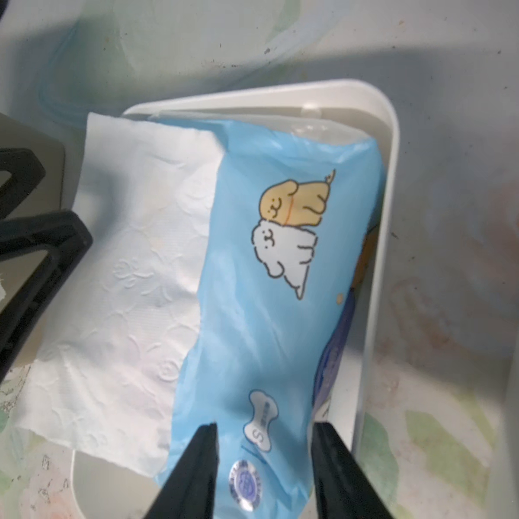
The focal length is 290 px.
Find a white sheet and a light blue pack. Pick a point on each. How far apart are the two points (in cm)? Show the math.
White sheet: pixel (142, 293), depth ≈ 12.4 cm
Light blue pack: pixel (286, 269), depth ≈ 10.0 cm
Gap across the image ≈ 6.0 cm
Depth gap = 12.4 - 10.0 = 2.4 cm
Straight-line distance = √(gap across the image² + depth gap²) = √(6.0² + 2.4²) = 6.5 cm
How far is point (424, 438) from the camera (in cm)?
13.1
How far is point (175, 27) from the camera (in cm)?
20.1
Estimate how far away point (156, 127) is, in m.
0.123
